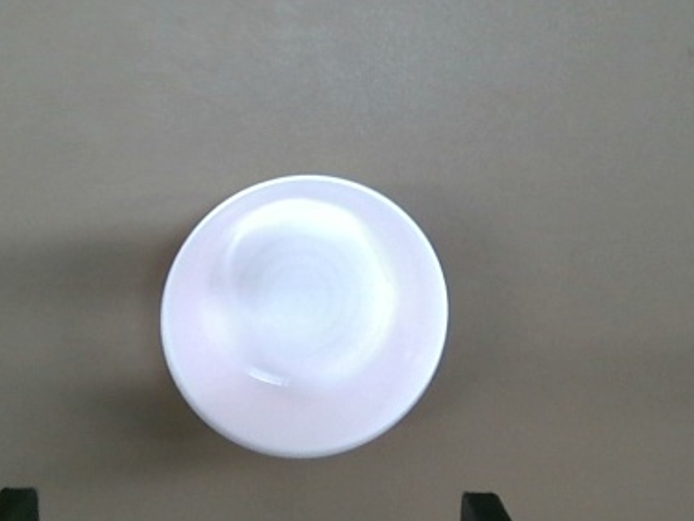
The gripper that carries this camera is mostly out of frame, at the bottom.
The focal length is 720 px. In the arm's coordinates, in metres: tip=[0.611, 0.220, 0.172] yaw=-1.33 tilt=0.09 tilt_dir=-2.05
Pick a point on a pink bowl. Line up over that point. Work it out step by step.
Pink bowl: pixel (307, 316)
Going straight down, the gripper lands at: (249, 316)
Gap right in the image ≈ 0.026 m
Gap up in the image ≈ -0.001 m
Image right, in the arm's axes = (cos(yaw), sin(yaw)) = (cos(-1.33), sin(-1.33)) = (0.238, -0.971)
Image up, in the arm's axes = (-sin(yaw), cos(yaw)) = (0.971, 0.238)
Move = gap right · image right + gap up · image up = 0.026 · (0.238, -0.971) + (-0.001) · (0.971, 0.238) = (0.005, -0.025) m
New position = tip + move = (0.611, 0.220) + (0.005, -0.025) = (0.616, 0.195) m
Distance to move = √(0.005² + (-0.025)²) = 0.025 m
Lined up already (within 0.02 m)? 0.025 ≥ 0.02, so no
